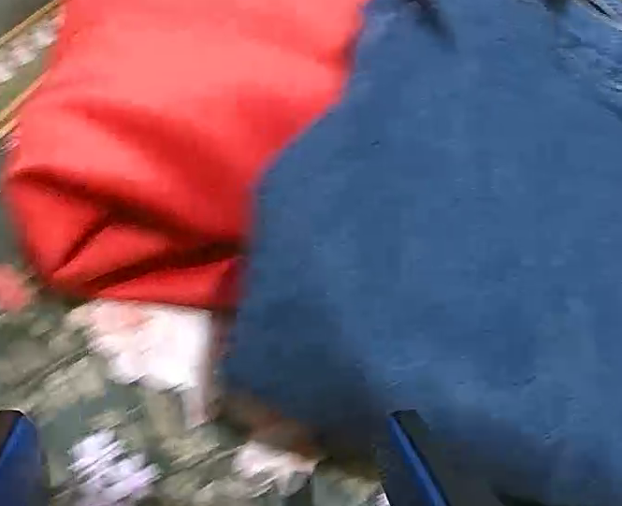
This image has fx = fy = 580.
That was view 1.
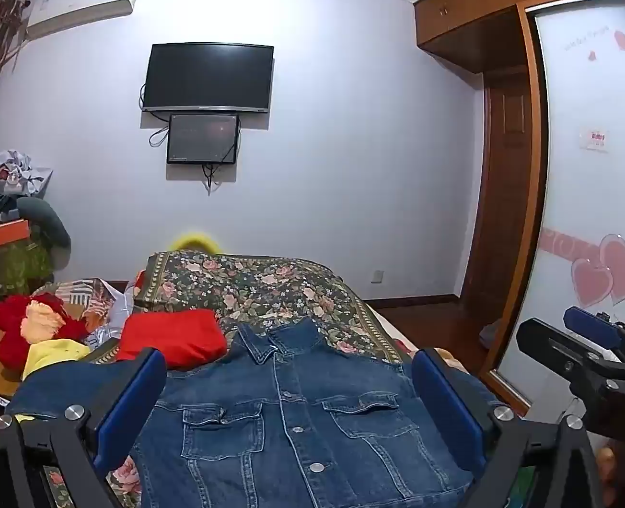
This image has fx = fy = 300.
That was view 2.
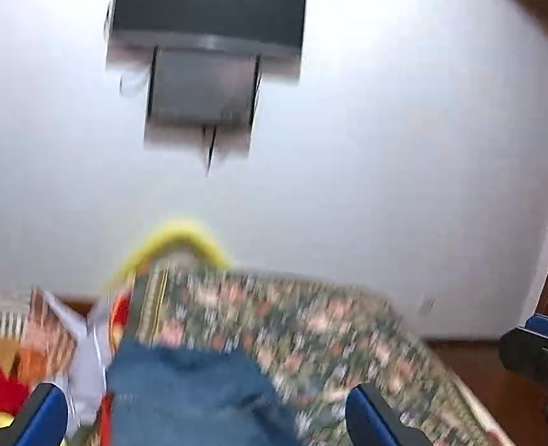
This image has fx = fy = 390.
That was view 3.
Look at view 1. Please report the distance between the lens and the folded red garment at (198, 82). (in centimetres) 16.5 cm
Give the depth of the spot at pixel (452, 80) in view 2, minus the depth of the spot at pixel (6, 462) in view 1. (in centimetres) 178.6 cm
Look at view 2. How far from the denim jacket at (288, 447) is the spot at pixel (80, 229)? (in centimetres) 178.3 cm
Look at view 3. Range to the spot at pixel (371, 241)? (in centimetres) 174.4 cm
